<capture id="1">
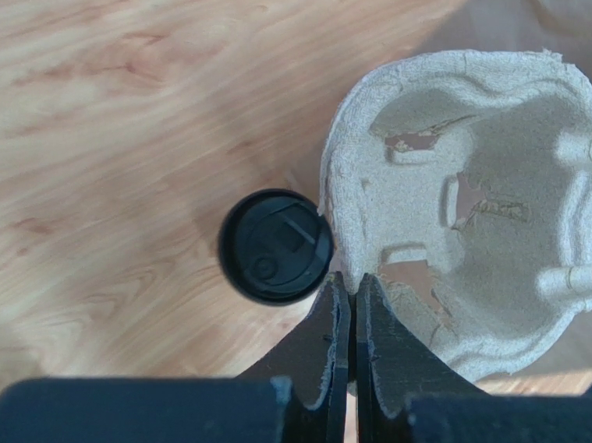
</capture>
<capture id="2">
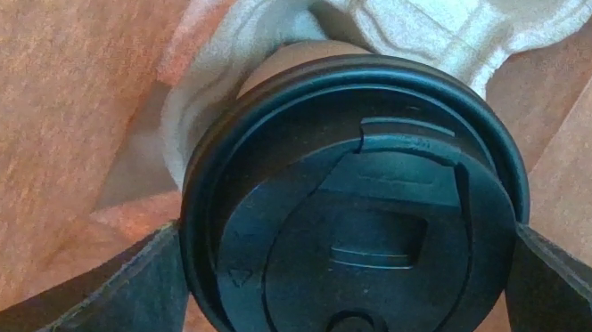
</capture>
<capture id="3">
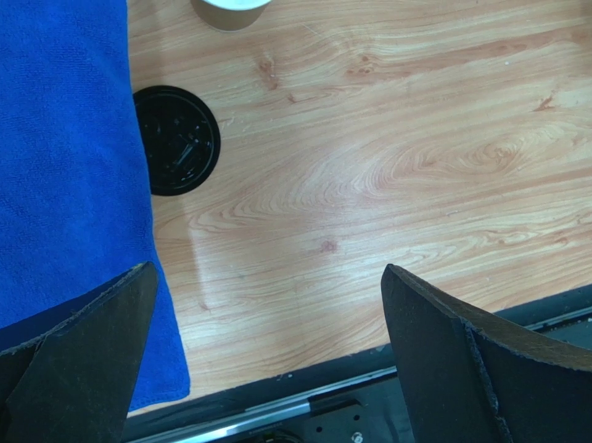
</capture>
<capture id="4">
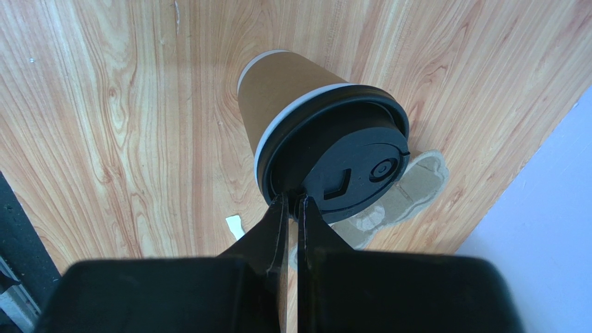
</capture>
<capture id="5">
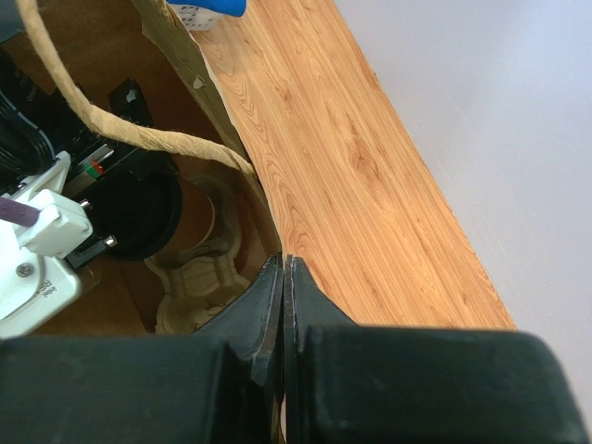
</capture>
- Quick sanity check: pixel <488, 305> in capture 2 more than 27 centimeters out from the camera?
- No.
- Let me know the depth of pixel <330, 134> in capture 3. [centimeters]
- About 37.7 centimeters.
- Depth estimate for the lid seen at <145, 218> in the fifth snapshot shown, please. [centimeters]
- About 28.3 centimeters.
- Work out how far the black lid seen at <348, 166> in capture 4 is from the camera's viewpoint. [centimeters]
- About 14.8 centimeters.
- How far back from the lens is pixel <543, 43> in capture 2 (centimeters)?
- About 22.7 centimeters.
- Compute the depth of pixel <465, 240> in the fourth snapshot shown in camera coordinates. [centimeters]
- About 67.7 centimeters.
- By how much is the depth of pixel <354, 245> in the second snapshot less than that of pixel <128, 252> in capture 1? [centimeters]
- 32.0 centimeters.
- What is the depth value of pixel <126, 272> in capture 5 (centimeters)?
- About 40.3 centimeters.
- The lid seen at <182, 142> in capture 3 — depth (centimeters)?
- About 34.0 centimeters.
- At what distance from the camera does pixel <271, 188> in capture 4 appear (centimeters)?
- About 15.2 centimeters.
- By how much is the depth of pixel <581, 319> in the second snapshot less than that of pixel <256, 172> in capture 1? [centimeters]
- 39.4 centimeters.
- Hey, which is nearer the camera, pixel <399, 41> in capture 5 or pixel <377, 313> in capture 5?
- Pixel <377, 313> in capture 5.
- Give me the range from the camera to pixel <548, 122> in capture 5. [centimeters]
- About 58.6 centimeters.
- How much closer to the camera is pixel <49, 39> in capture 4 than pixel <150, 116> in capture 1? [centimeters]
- 30.2 centimeters.
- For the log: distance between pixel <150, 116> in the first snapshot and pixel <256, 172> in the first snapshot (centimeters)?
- About 10.5 centimeters.
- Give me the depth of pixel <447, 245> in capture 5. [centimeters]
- About 69.6 centimeters.
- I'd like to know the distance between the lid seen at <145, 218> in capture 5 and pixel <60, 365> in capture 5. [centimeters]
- About 26.6 centimeters.
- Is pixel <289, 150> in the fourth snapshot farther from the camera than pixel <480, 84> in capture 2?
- No.
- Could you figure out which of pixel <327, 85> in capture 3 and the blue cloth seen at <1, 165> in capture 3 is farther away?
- Pixel <327, 85> in capture 3.
